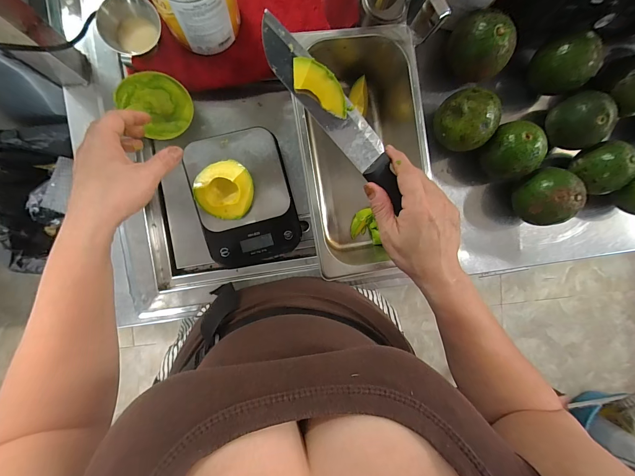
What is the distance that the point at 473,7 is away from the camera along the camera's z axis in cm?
41.8

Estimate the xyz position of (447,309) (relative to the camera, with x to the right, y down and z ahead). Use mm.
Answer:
(124, 68, 288)

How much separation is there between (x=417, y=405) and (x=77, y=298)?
26.9cm

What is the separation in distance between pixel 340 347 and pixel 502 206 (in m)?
0.404

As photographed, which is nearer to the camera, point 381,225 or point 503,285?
point 381,225

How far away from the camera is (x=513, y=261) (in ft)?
1.716

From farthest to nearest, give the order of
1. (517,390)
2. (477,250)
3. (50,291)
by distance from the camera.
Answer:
(477,250) > (517,390) > (50,291)

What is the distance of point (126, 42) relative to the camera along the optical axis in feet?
1.339

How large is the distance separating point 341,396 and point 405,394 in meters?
0.039

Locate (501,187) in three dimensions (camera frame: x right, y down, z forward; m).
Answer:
(0.307, -0.085, 0.504)

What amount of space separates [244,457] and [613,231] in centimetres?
69.2

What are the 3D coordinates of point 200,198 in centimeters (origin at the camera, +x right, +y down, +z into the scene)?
(-15.6, -5.2, 40.4)

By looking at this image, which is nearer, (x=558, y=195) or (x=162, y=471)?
(x=162, y=471)

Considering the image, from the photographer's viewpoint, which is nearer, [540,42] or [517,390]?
[517,390]

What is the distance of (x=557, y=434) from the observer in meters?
0.238

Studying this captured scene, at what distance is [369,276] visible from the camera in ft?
1.584

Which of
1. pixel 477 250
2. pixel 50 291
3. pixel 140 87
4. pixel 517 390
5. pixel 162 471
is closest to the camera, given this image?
pixel 162 471

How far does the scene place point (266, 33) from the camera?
253 mm

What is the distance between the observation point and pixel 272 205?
0.455 metres

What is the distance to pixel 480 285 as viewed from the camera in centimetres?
140.4

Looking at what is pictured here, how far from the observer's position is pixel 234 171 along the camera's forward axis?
15.80 inches

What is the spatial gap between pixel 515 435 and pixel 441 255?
0.158 m

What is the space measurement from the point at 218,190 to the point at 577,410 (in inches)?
71.12
